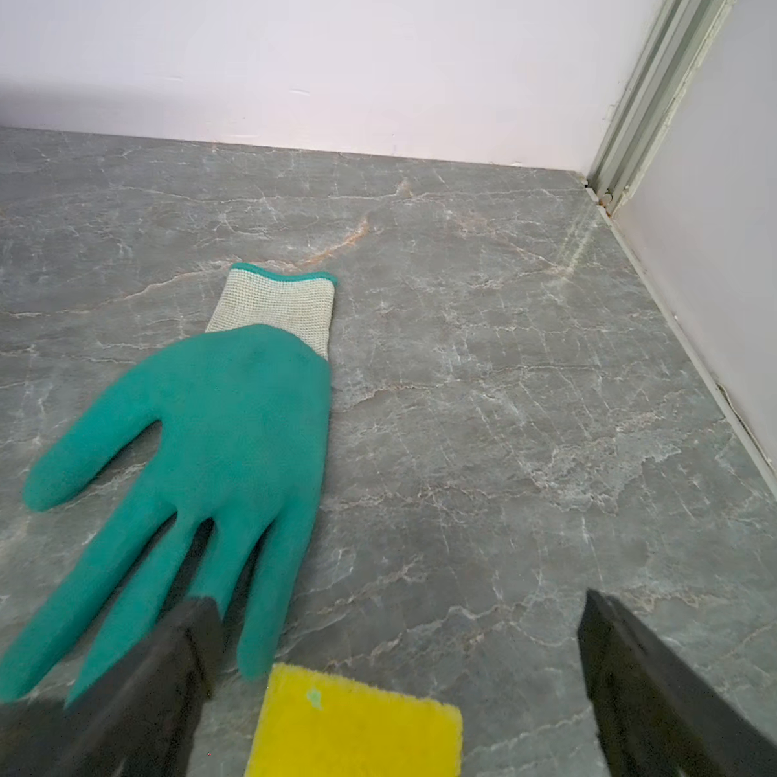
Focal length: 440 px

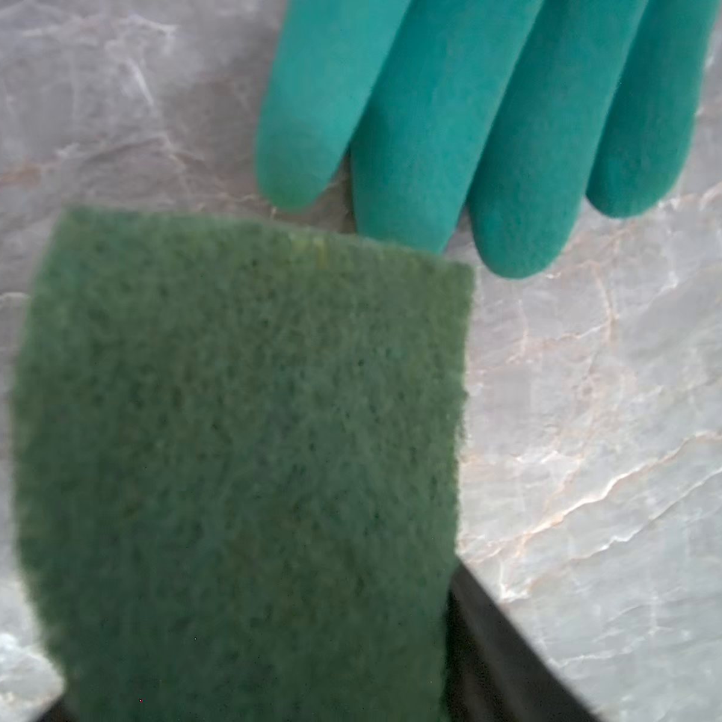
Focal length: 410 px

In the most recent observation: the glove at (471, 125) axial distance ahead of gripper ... 2.6 cm
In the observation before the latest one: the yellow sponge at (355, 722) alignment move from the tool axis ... 1.4 cm left and 7.4 cm down
